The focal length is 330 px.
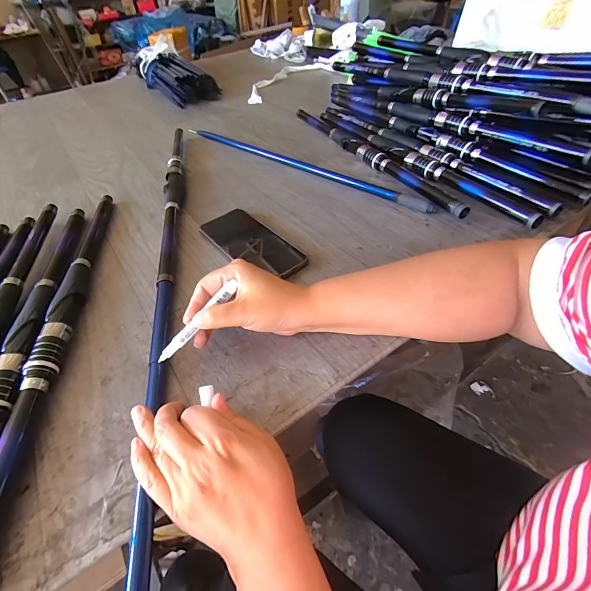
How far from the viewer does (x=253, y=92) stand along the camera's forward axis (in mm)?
926

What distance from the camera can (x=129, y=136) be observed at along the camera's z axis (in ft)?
2.498

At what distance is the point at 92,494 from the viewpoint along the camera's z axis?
24.2 cm

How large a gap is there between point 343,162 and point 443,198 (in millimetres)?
209

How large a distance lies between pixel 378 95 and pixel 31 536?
0.831 metres

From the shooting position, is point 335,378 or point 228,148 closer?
point 335,378

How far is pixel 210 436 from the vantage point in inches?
9.22

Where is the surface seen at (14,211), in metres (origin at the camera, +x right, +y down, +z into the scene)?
(-0.505, -0.151, 0.543)

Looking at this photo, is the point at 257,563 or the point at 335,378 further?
the point at 335,378

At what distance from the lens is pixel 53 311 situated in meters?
0.340

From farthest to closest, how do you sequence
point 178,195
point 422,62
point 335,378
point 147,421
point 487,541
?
point 422,62, point 178,195, point 487,541, point 335,378, point 147,421

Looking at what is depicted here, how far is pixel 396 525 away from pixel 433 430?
13.3 cm

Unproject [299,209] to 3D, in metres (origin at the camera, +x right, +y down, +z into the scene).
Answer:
(0.005, -0.134, 0.500)

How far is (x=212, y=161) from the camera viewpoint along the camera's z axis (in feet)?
2.127

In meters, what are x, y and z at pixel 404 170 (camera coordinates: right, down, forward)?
(0.173, -0.201, 0.531)

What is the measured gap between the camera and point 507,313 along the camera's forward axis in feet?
0.983

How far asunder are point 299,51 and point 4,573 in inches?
61.24

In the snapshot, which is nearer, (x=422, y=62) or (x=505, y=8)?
(x=422, y=62)

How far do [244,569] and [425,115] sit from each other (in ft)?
2.205

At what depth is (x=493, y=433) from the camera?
1.033 metres

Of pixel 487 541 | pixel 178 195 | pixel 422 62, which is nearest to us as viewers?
pixel 487 541

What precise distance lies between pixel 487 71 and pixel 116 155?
2.379ft

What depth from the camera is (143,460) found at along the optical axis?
0.234 m
